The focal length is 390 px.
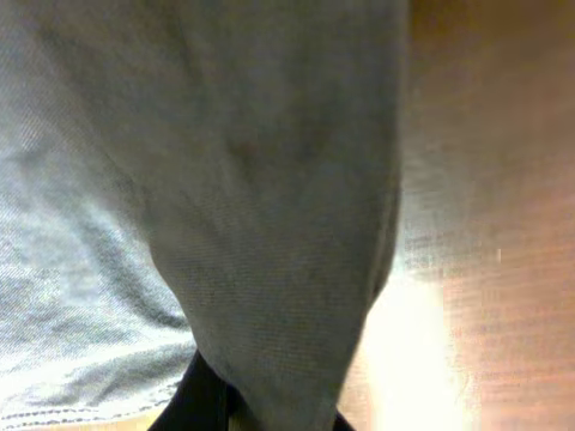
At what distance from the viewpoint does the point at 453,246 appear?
78 mm

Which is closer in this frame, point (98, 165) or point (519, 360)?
point (98, 165)

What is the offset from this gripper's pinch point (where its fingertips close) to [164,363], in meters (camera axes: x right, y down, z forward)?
(-0.024, 0.006, 0.010)

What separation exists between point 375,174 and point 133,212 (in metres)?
0.049

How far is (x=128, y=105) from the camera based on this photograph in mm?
67

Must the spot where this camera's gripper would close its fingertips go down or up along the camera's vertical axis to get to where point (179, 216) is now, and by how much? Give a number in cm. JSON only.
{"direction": "up", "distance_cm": 3.4}

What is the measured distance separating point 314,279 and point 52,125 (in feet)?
0.187

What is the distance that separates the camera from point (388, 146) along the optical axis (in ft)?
0.212

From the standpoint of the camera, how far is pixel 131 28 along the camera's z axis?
5.9 centimetres

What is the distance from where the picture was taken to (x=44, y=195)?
0.076 m

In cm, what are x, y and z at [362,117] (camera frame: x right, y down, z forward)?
(1.2, -1.6, 6.3)

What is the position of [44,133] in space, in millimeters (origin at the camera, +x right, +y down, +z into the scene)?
(-45, -15, 68)

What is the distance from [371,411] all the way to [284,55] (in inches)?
4.27

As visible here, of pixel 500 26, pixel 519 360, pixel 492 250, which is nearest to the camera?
pixel 500 26

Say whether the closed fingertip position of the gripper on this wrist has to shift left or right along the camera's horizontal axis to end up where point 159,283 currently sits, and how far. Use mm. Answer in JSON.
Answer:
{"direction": "left", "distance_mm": 20}

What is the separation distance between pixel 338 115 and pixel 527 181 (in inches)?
1.33

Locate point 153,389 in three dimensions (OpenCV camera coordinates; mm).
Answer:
(-39, 51, 111)

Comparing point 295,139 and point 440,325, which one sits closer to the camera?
point 295,139

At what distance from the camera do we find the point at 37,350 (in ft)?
0.333

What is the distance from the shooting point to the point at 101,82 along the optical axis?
6.4cm

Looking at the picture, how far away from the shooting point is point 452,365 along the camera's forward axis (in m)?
0.105

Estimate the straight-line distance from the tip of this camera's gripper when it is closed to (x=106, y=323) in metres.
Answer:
0.037

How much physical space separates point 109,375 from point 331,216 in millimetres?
84

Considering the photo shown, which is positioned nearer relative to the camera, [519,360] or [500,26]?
[500,26]

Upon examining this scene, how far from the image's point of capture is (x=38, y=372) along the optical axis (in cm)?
10.9

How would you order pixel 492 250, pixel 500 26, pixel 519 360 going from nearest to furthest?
pixel 500 26, pixel 492 250, pixel 519 360

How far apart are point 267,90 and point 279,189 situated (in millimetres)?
18
